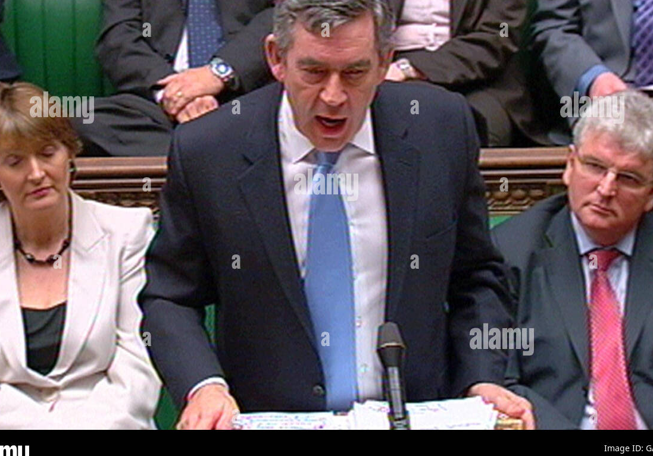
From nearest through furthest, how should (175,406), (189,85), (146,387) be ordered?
(175,406) → (146,387) → (189,85)

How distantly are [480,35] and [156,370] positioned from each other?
1.87m

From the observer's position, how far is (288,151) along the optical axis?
153 inches

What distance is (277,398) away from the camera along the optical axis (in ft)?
12.7

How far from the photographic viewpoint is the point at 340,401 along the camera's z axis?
12.5 feet

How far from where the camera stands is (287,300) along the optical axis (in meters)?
3.80

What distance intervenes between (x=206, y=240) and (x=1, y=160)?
2.76ft

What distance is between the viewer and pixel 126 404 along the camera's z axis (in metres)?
4.47

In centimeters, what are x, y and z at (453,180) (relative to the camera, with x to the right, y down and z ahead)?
(16, -6, 390)

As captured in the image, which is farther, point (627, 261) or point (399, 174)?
point (627, 261)

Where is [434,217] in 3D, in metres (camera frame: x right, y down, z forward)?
(0.13, -0.01, 3.85)

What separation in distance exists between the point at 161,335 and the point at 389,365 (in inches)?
26.9

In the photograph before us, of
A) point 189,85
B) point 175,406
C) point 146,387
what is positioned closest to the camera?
point 175,406

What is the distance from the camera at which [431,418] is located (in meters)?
3.36

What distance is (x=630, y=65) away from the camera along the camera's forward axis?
6.00 metres

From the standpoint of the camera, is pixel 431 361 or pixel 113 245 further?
pixel 113 245

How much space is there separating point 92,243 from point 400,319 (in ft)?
3.04

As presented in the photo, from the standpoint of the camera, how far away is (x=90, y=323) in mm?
4509

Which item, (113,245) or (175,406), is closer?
(175,406)

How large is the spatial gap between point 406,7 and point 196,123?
2286 mm

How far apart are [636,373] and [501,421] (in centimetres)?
113

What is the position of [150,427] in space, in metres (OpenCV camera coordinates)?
(-0.26, 0.29, 4.59)

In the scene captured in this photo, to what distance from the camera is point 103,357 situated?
453 centimetres
